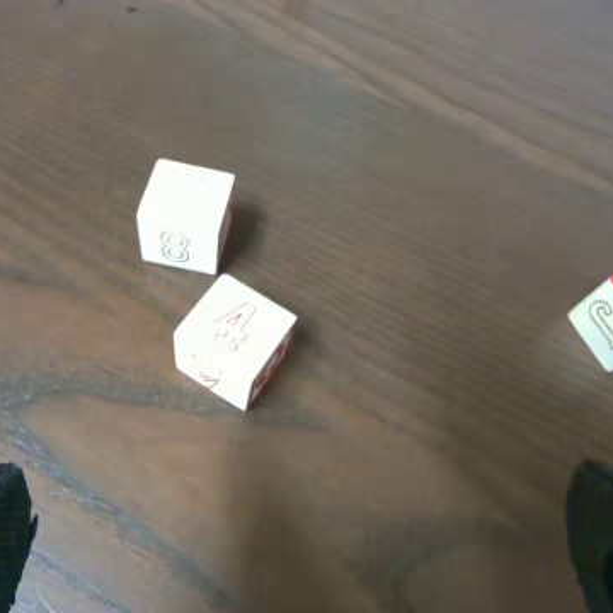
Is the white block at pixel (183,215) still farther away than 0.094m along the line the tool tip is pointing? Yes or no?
Yes.

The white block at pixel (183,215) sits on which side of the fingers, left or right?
With respect to the fingers, the white block at pixel (183,215) is located on the left.

